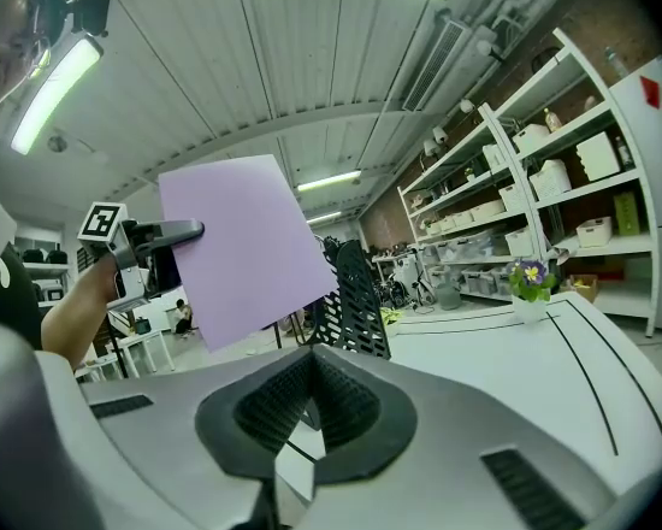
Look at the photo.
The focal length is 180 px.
The nearer to the camera, of the point at (384, 200) and the point at (220, 204), is the point at (220, 204).
The camera is separated from the folder at pixel (242, 247) by 0.9 ft.
By my estimate, the point at (373, 319) is 1.4 ft from the camera.
The camera sees the point at (296, 143) at a depth of 8.2 ft.
Between the point at (296, 180) and the point at (317, 95), the one more in the foreground is the point at (317, 95).
From the lens, the point at (449, 171) is about 8.0 ft away.
The real-world distance between the folder at pixel (242, 247) and the point at (220, 204) is approximately 0.3 ft.
